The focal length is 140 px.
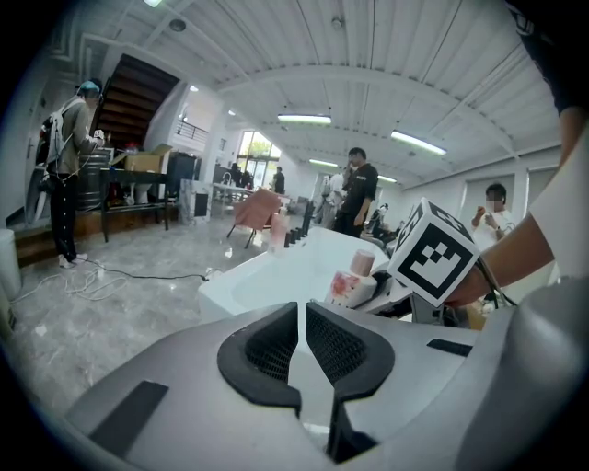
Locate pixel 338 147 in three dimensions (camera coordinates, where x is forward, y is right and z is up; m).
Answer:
(4.091, 1.310, 2.881)

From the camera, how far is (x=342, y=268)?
1.46m

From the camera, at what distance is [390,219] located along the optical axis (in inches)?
177.61

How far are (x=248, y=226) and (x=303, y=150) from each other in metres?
4.26

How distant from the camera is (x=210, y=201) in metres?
2.40

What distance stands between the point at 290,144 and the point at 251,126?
1721 mm

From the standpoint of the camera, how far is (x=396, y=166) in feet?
13.02

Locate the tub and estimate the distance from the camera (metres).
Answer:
(267, 281), 0.546 metres

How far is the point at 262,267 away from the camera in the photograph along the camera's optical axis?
506 mm

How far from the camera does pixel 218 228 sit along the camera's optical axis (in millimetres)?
2381

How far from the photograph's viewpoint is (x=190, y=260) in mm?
1249

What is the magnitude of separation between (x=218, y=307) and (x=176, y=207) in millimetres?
2939

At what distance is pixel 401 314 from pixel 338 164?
5.39 meters

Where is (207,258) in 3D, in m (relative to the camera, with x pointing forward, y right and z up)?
(1.399, -1.029, -0.279)

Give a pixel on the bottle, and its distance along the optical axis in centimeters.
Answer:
(352,281), 17.3 centimeters

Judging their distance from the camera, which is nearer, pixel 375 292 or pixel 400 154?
pixel 375 292

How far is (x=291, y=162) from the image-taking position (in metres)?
4.97

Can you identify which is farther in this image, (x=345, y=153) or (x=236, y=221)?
(x=345, y=153)

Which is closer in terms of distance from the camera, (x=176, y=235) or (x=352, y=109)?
(x=176, y=235)
